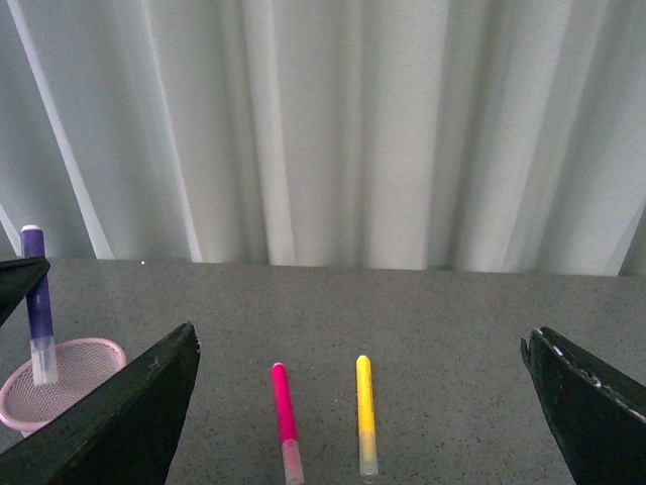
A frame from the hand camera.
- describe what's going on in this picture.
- a pink and a yellow marker lie on a dark grey surface in front of a pale curtain. on the left, a purple marker is held upright by a black gripper over a round, pale pink item that looks like a basket or dish. more dark gripper parts poke in from the lower left and right.
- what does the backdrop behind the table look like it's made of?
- light grey fabric, like a curtain
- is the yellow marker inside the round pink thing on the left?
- no, it's lying out on the dark grey surface.
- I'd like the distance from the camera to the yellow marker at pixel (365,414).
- ~0.396m.
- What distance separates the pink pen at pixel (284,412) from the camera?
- ~0.401m.
